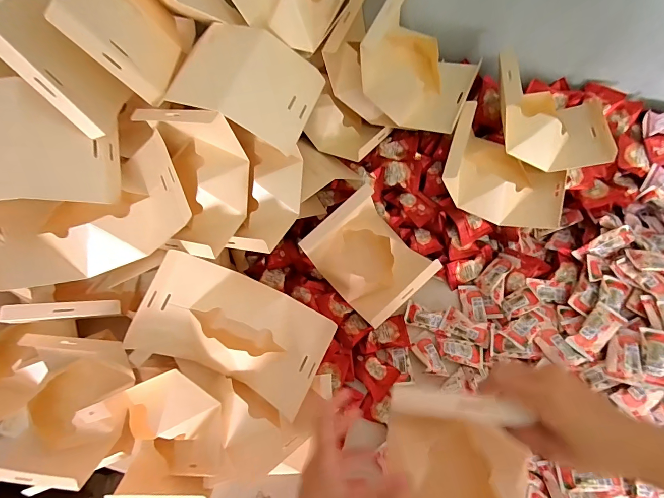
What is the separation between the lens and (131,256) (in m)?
0.416

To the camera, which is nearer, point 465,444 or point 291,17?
point 465,444

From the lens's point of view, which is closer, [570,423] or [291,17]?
[570,423]

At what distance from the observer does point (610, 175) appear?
0.538 metres

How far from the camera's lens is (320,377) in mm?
463

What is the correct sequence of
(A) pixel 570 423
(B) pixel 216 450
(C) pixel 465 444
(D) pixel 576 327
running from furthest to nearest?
1. (D) pixel 576 327
2. (B) pixel 216 450
3. (C) pixel 465 444
4. (A) pixel 570 423

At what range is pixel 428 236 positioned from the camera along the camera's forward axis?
543mm

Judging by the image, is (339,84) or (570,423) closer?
(570,423)

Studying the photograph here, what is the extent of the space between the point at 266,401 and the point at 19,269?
1.039 feet

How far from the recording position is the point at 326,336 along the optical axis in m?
0.415

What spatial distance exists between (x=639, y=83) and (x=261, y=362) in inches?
26.70

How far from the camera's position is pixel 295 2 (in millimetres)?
393

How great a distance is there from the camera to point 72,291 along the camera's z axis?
19.01 inches

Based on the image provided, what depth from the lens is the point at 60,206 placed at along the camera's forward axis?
15.90 inches

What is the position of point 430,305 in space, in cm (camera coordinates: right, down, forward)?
(16.4, 9.4, 57.7)

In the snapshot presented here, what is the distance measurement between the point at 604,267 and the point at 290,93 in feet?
1.631

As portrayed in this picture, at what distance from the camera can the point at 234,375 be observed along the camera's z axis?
43.9 centimetres

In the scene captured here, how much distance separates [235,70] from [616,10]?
49.1cm

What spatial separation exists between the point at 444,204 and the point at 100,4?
1.607ft

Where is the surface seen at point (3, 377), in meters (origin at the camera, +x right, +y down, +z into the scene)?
(-0.482, 0.189, 0.507)

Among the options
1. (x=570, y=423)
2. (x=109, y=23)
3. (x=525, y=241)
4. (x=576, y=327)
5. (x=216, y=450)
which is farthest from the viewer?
(x=525, y=241)

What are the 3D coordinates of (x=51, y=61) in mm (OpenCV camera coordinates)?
(-281, -188, 346)

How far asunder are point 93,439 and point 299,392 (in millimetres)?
286
